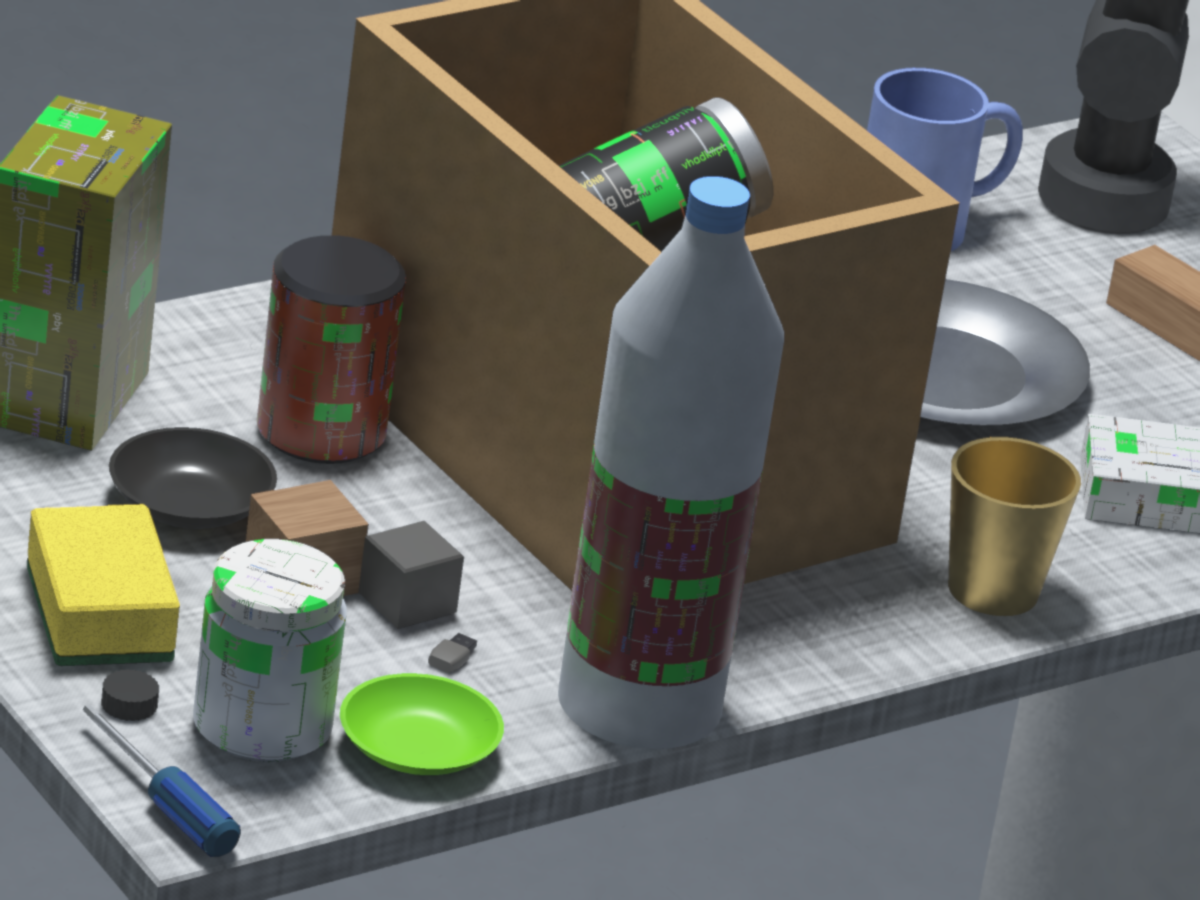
The z-distance from the camera to the block seen at [411, 574] is 2.87 metres.
The point at [325, 223] appears at a camera distance of 4.83 metres.
Taking depth into account, the cup seen at [1006, 522] and the plug seen at [452, 653] are 0.32 metres apart.
Comparing how far the point at [1159, 208] and the screwdriver seen at [180, 798] are from the camera, the farther is the point at [1159, 208].
